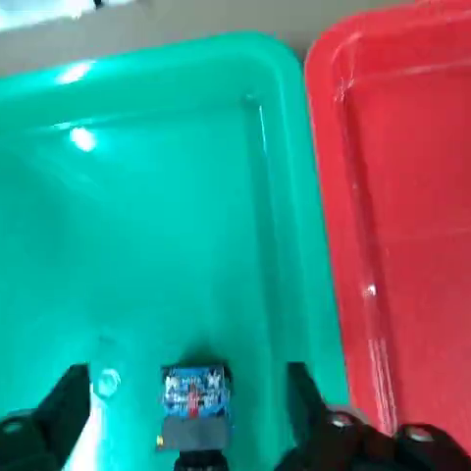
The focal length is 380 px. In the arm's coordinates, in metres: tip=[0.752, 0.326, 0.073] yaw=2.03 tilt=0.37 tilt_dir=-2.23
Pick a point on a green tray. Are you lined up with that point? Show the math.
Green tray: pixel (114, 226)
Going straight down, the gripper lands at: (215, 356)
Gap right in the image ≈ -0.065 m
Gap up in the image ≈ 0.078 m
Image right, in the arm's axes = (cos(yaw), sin(yaw)) = (cos(2.03), sin(2.03)) = (-0.443, 0.896)
Image up, in the arm's axes = (-sin(yaw), cos(yaw)) = (-0.896, -0.443)
Move = gap right · image right + gap up · image up = -0.065 · (-0.443, 0.896) + 0.078 · (-0.896, -0.443) = (-0.041, -0.093) m
Target = tip + move = (0.752, 0.326) + (-0.041, -0.093) = (0.711, 0.233) m
Length of the move = √((-0.041)² + (-0.093)²) = 0.102 m
Lined up (within 0.02 m)? 0.102 ≥ 0.02, so no
